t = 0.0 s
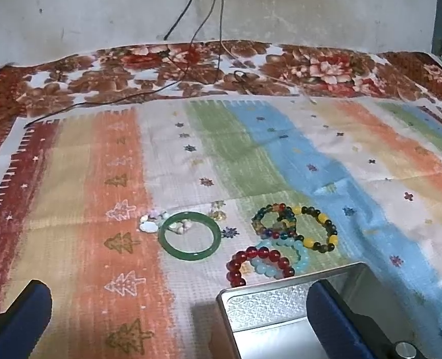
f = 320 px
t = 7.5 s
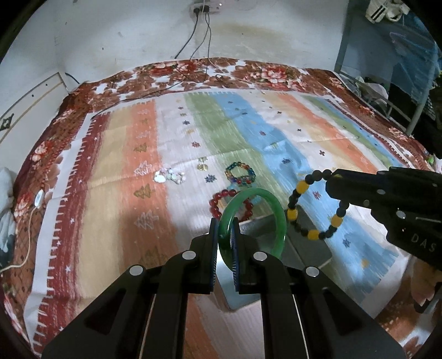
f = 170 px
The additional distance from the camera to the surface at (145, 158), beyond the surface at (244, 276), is 11.2 in.
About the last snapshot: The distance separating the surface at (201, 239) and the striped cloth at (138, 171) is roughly 11.4 in.
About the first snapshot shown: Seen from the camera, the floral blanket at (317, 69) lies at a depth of 40.7 in.
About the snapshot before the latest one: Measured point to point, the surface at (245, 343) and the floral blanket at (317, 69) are 39.4 in apart.
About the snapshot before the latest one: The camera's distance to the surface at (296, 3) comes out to 42.7 in.
